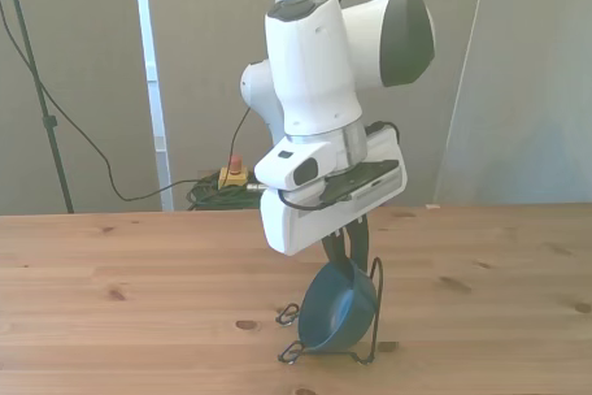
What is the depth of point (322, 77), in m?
0.508
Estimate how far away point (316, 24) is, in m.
0.490
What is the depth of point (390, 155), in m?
0.612
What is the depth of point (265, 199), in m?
0.572
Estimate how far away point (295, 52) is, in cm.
50.2
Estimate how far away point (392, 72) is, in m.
0.567
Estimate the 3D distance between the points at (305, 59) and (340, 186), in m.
0.156
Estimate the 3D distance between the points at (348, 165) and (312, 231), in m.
0.085
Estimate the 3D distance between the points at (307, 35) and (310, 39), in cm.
0.5
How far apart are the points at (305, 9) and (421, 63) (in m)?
0.157
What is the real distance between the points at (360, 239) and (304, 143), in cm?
15.9
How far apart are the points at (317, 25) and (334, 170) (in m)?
0.148
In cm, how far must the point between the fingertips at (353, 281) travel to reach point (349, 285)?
2.1
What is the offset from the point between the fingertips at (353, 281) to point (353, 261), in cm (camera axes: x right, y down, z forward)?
-0.1, -2.6, -0.4
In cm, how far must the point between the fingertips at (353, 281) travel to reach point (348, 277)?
2.7
